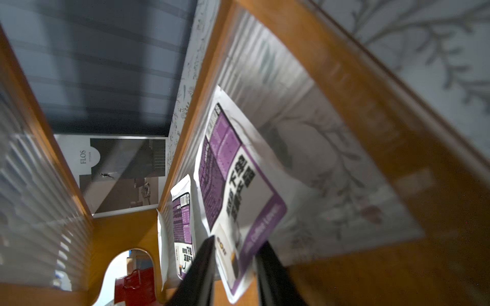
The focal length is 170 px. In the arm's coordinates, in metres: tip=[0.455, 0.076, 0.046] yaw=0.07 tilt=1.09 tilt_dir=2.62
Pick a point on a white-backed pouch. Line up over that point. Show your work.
White-backed pouch: at (181, 190)
Spot straight below the gripper: (238, 247)
Error right in the picture ≈ -0.154 m
Error up in the picture ≈ 0.008 m
Picture right, in the arm's axes = (cos(yaw), sin(yaw)) = (cos(0.07), sin(0.07)) = (0.998, 0.070)
Picture up, in the arm's axes = (-sin(yaw), cos(yaw)) = (-0.070, 0.998)
Move = error right × picture right + error up × picture up = -0.154 × (0.998, 0.070) + 0.008 × (-0.070, 0.998) = (-0.154, -0.003) m
New position = tip + move = (0.455, 0.076) + (-0.154, -0.003) = (0.301, 0.073) m
Length of the move = √((-0.154)² + (-0.003)²) = 0.154 m
Lined up before the move (within 0.02 m)? 0.154 ≥ 0.02, so no
